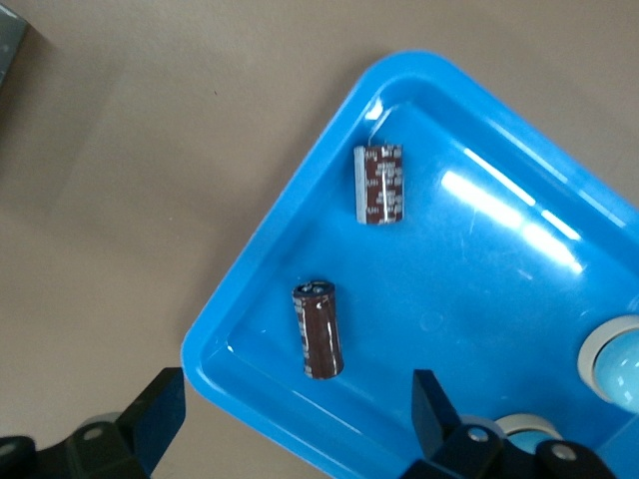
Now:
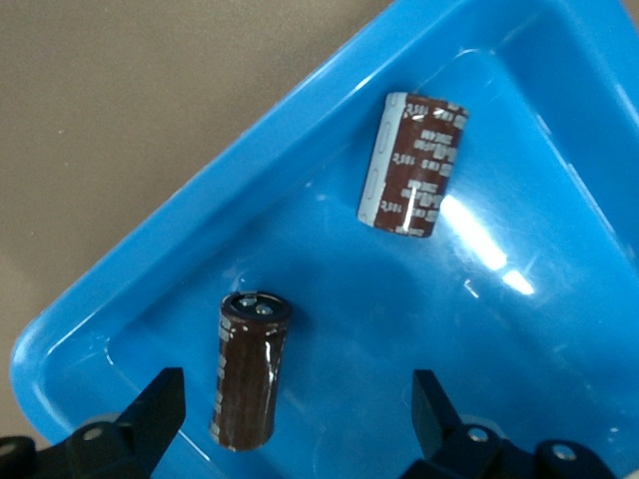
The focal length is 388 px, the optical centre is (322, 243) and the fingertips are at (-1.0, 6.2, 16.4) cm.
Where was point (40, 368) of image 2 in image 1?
[198, 359]
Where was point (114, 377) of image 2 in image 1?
[235, 359]
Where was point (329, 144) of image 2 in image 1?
[329, 183]
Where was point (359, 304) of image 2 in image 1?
[374, 272]
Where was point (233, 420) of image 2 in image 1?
[317, 360]
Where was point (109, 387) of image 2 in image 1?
[234, 365]
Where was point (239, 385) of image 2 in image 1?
[315, 338]
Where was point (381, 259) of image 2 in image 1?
[379, 242]
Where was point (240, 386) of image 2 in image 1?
[316, 338]
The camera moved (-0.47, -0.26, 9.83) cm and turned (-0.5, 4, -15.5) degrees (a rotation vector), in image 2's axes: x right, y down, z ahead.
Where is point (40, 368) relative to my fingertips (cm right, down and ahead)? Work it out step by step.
Match in image 1: (198, 359)
Lens distortion: small
Without the rotation = (198, 359) rotated by (0.5, -4, 15.5) degrees = (141, 317)
Shift in x = 141 − 40 = 101 px
Pixels from centre = 141 − 322 = -181 px
Depth = (focal length × move right − pixels from centre × move ahead) ÷ shift = (388 × (-0.47) − (-181) × 9.83) ÷ 101 = (-182.36 − (-1779.23)) ÷ 101 = 1596.87 ÷ 101 = 15.8 cm
Right of the camera ≈ -11.6 cm
Down from the camera ≈ 5.2 cm
Offset = (right, down, depth) − fingertips = (-11.6, 5.2, 15.8) − (-1.0, 6.2, 16.4) = (-10.6, -1.0, -0.6) cm
Would the fingertips close on that exact spot? no
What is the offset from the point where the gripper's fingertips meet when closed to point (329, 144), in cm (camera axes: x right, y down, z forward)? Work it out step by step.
Match in image 1: (329, 183)
Lens distortion: small
Without the rotation = (329, 183) rotated by (0.5, -4, 15.5) degrees = (318, 180)
Shift in y = 180 − 144 = 36 px
Pixels from centre = 180 − 243 = -63 px
Depth = (focal length × move down − pixels from centre × move ahead) ÷ shift = (388 × (-0.26) − (-63) × 9.83) ÷ 36 = (-100.88 − (-619.29)) ÷ 36 = 518.41 ÷ 36 = 14.4 cm
Right of the camera = (x − centre x) × depth ÷ focal length = (329 − 322) × 14.4 ÷ 388 = 0.3 cm
Down from the camera = (y − centre y) × depth ÷ focal length = (144 − 243) × 14.4 ÷ 388 = -3.7 cm
Offset = (right, down, depth) − fingertips = (0.3, -3.7, 14.4) − (-1.0, 6.2, 16.4) = (1.3, -9.9, -2.0) cm
Would the fingertips close on that exact spot? no
